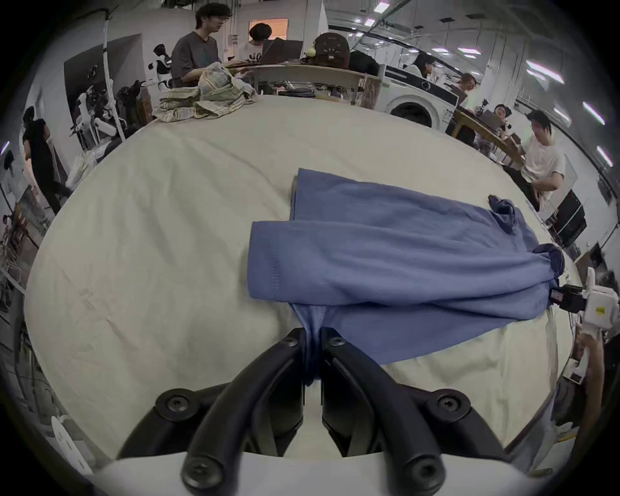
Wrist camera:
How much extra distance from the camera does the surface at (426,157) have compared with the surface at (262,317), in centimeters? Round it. 23
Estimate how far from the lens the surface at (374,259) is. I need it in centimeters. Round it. 14
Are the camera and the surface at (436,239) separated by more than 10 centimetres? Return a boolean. True
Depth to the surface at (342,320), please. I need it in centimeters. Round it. 13
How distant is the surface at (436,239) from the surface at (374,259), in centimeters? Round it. 8
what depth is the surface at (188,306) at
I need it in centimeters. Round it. 13
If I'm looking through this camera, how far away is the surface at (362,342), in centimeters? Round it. 12
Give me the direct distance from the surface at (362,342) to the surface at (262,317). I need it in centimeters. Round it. 8
